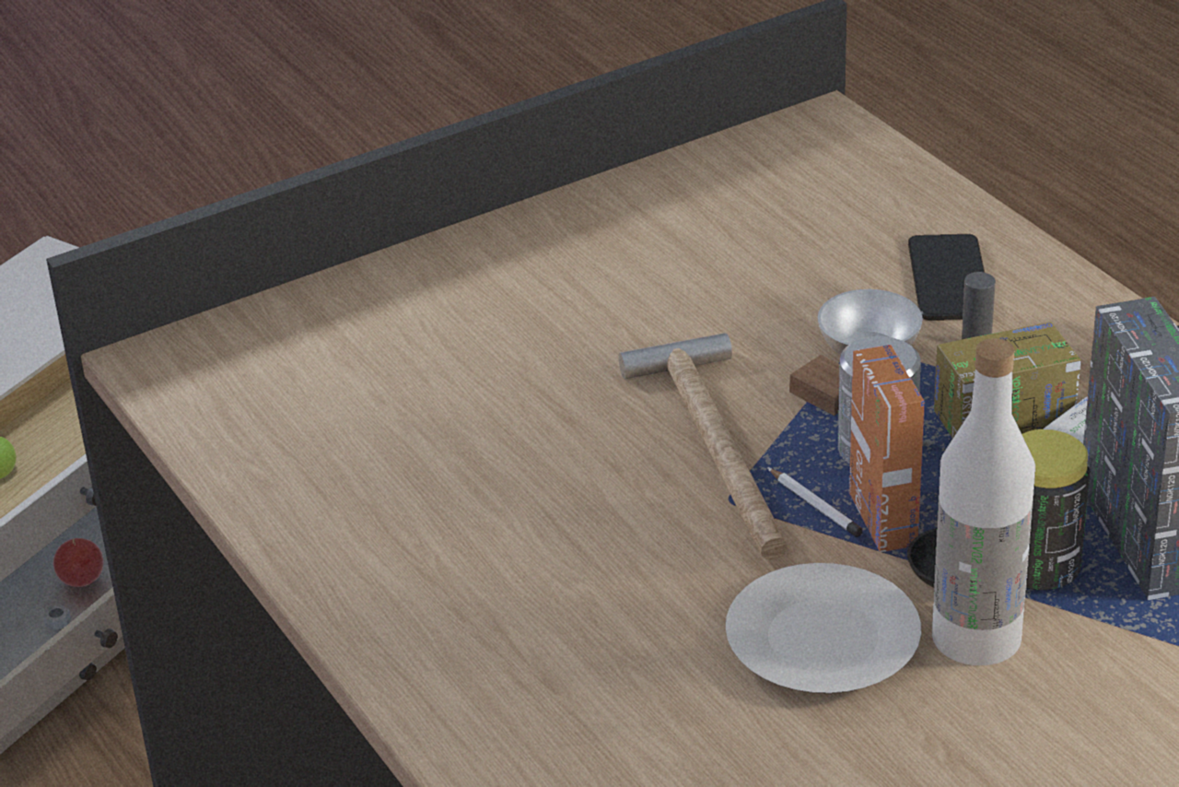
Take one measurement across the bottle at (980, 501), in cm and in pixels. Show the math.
Actual size ≈ 7.5 cm
Edge pixels: (938, 499), (1031, 504)
Apparent size = √((1031 - 938)² + (504 - 499)²) = 93 px
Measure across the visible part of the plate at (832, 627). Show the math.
Actual size ≈ 16.6 cm
Edge pixels: (726, 627), (920, 627)
Apparent size = 920 - 726 = 194 px
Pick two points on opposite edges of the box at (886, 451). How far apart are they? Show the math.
Actual size ≈ 18.6 cm
Edge pixels: (884, 551), (889, 345)
Apparent size = √((889 - 884)² + (551 - 345)²) = 206 px
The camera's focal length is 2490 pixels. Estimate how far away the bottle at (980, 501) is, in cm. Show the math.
Distance = focal length × actual size / apparent size = 2490 × 7.5 / 93 = 200.8 cm
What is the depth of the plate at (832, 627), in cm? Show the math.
Distance = focal length × actual size / apparent size = 2490 × 16.6 / 194 = 213.1 cm
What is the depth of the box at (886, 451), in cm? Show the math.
Distance = focal length × actual size / apparent size = 2490 × 18.6 / 206 = 224.8 cm
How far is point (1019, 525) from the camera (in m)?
2.03
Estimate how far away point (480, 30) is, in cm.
510.9
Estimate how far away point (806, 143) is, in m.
2.83
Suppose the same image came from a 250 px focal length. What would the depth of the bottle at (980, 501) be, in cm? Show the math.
Distance = focal length × actual size / apparent size = 250 × 7.5 / 93 = 20.2 cm
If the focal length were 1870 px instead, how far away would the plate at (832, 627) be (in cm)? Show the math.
Distance = focal length × actual size / apparent size = 1870 × 16.6 / 194 = 160.0 cm
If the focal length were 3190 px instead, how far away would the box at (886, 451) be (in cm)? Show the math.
Distance = focal length × actual size / apparent size = 3190 × 18.6 / 206 = 288.0 cm
